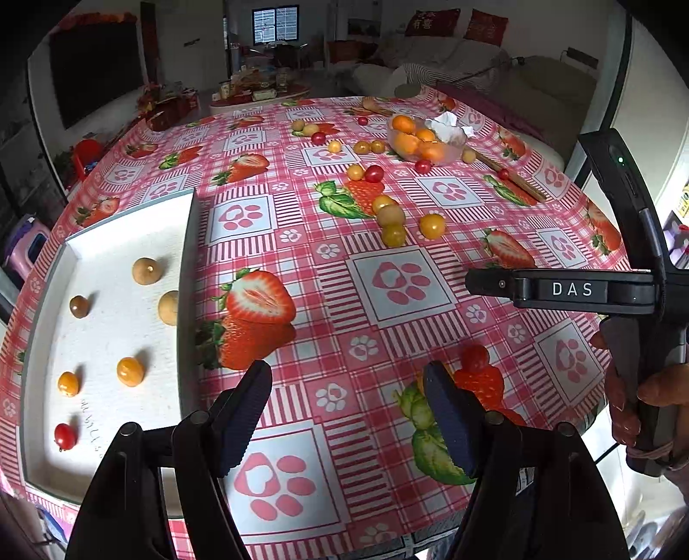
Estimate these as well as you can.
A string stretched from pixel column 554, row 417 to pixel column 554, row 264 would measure 18.3 cm.
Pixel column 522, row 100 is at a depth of 95.3 cm.
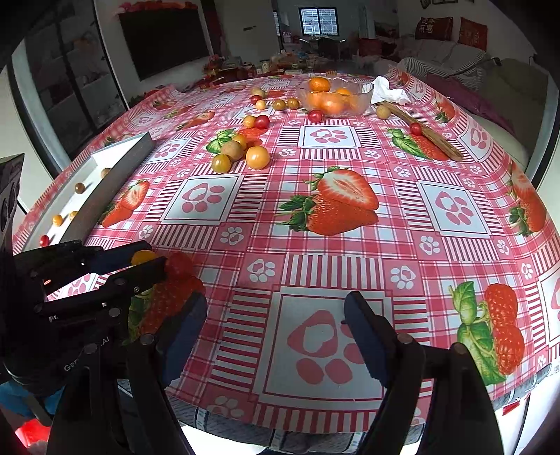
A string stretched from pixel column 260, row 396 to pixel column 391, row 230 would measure 14.4 cm.
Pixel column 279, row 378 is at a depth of 9.8 cm.
